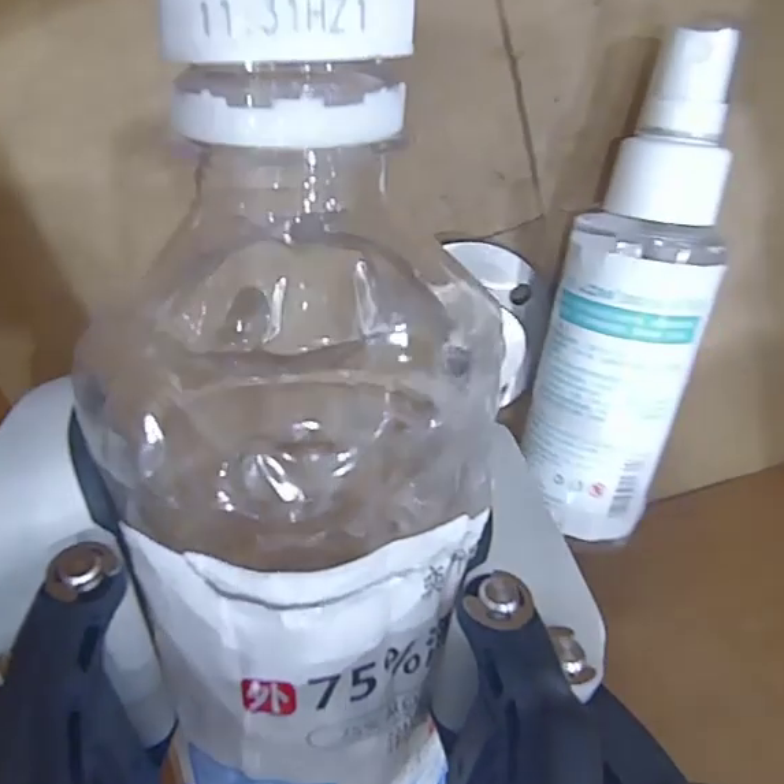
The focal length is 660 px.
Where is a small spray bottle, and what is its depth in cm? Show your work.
Position in the image: (643, 268)
Endpoints: (566, 258), (712, 300)
Apparent span = √((712 − 566)² + (300 − 258)²) = 152 px
True span ≈ 3.8 cm
Depth = focal length × true span / apparent span = 660 × 3.8 / 152 = 16.5 cm
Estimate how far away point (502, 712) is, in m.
0.079
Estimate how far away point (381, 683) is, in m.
0.093
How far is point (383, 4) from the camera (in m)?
0.073
